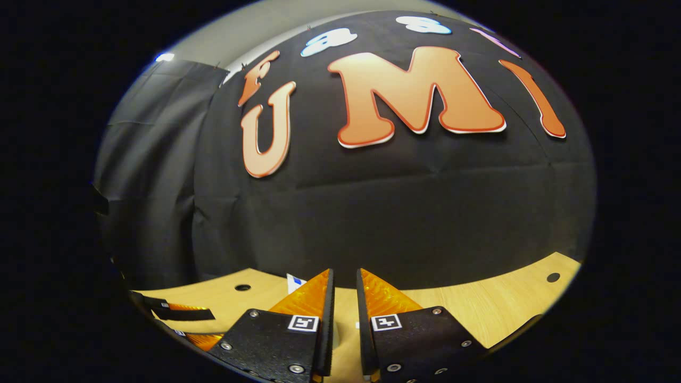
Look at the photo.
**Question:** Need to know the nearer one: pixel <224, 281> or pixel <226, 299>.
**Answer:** pixel <226, 299>

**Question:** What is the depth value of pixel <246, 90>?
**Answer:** roughly 0.524 metres

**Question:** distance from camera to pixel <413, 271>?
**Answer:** roughly 0.320 metres

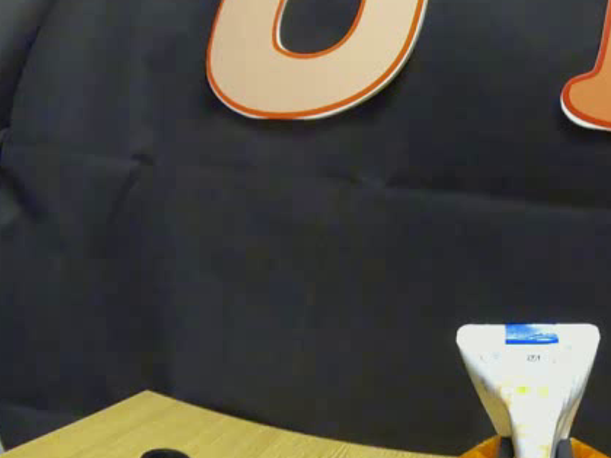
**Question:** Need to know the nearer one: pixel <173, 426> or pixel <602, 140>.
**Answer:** pixel <602, 140>

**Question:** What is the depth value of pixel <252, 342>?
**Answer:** roughly 0.536 metres

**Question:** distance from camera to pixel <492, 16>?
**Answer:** roughly 0.374 metres

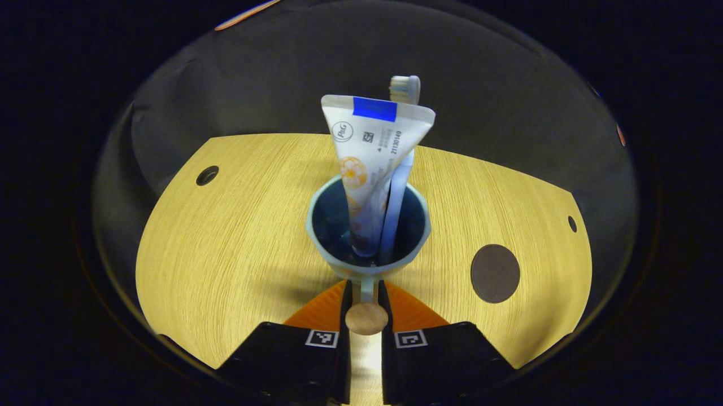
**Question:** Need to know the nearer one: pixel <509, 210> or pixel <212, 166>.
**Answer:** pixel <509, 210>

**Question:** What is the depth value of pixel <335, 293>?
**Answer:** roughly 0.116 metres

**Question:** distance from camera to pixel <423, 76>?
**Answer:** roughly 0.182 metres

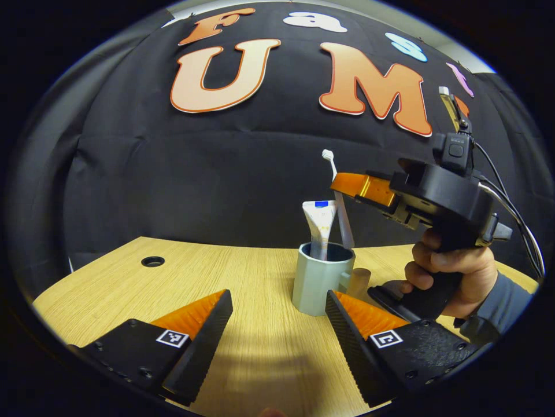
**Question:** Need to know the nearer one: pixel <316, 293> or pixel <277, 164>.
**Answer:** pixel <316, 293>

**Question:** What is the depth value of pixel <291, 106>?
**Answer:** roughly 0.387 metres

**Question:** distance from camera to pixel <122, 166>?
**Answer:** roughly 0.413 metres

